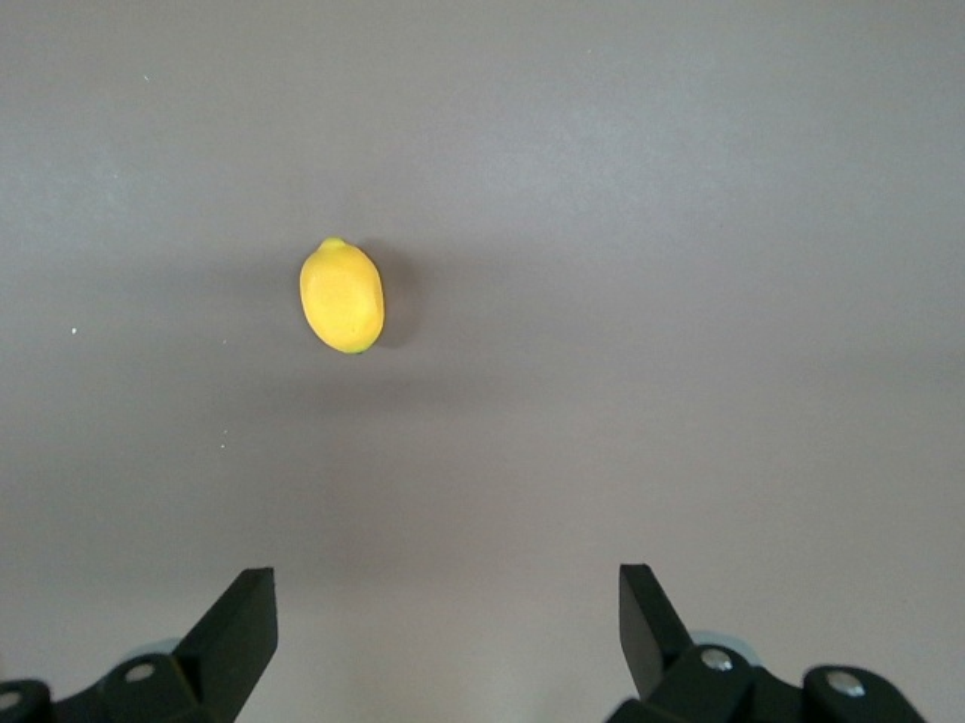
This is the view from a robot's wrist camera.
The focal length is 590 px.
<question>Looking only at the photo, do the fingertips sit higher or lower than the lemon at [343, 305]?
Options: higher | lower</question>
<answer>lower</answer>
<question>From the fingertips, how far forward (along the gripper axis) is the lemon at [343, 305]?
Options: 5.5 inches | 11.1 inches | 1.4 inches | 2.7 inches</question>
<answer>11.1 inches</answer>
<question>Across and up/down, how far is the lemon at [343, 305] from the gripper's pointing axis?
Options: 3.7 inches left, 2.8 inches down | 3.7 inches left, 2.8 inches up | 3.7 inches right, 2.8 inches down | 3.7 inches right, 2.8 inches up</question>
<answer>3.7 inches left, 2.8 inches up</answer>
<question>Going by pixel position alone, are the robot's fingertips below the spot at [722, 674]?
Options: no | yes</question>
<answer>no</answer>
